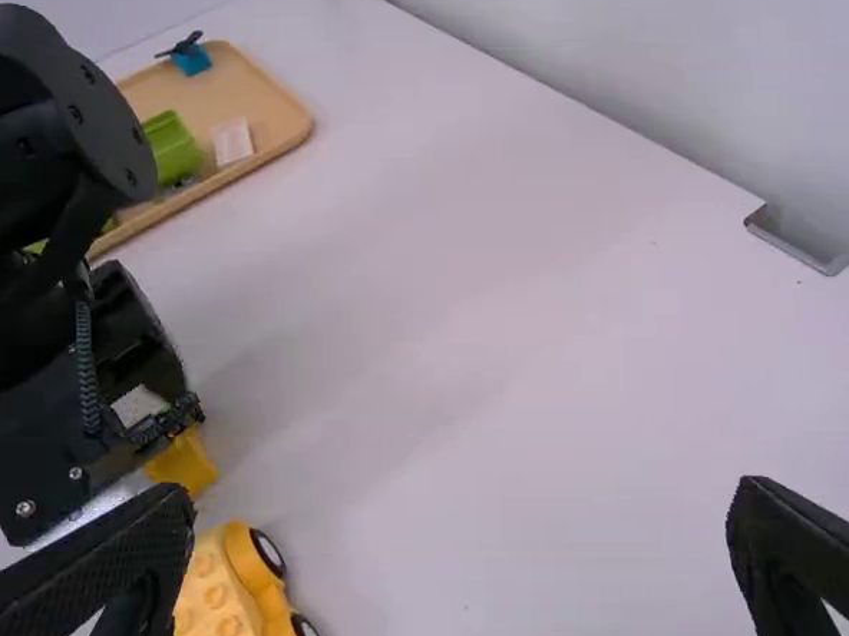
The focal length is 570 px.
Getting the TCP in line with the yellow car at pixel (234,600) takes 97 mm to the left and 143 mm down.
Measured along the approach axis, the fingertips are short of the yellow car at pixel (234,600) by 88 mm.
